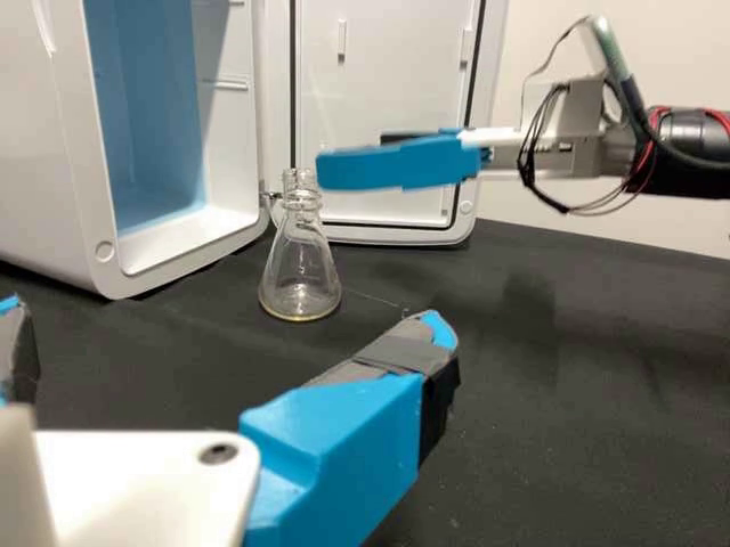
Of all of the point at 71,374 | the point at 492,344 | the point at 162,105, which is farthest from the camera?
the point at 162,105

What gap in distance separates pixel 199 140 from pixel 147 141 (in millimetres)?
91

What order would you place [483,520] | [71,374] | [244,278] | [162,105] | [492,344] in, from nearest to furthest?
1. [483,520]
2. [71,374]
3. [492,344]
4. [244,278]
5. [162,105]

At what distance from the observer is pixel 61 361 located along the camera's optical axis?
0.39 meters

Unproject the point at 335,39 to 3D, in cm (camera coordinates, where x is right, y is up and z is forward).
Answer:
(-3.0, 26.4, 57.5)

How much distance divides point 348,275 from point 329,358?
174mm

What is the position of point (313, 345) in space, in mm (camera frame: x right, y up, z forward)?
(-42, -60, 429)

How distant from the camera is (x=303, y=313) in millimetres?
461

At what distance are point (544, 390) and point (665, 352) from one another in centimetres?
14.5

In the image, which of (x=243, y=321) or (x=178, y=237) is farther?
(x=178, y=237)

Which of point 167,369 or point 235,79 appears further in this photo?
point 235,79

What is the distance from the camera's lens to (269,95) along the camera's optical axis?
0.59m

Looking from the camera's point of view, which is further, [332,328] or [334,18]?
[334,18]

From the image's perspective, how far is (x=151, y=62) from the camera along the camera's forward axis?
2.096 feet

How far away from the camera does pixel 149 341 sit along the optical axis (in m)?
0.42

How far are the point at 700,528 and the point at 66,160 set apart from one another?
19.21 inches

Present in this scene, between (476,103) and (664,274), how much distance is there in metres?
0.31

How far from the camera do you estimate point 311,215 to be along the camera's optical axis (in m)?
0.45

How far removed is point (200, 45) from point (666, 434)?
1.963ft

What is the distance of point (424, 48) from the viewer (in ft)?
1.89

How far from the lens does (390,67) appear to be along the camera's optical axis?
58.5 centimetres

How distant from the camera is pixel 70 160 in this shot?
401 mm

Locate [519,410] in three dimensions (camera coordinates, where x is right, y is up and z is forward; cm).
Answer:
(11.2, -9.7, 36.7)
